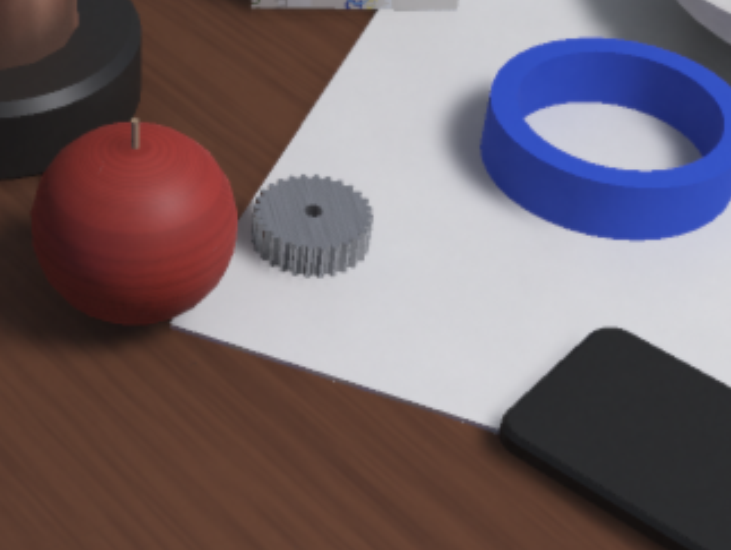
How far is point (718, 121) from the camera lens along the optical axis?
0.600 m

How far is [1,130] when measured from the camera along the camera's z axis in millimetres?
547

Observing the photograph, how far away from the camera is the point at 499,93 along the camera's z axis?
59.3 centimetres

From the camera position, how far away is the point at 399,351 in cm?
51.6

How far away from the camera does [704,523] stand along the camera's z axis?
0.463m

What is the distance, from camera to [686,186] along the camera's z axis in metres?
0.561

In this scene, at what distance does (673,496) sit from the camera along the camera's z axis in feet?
1.540

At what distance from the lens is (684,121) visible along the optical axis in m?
0.623
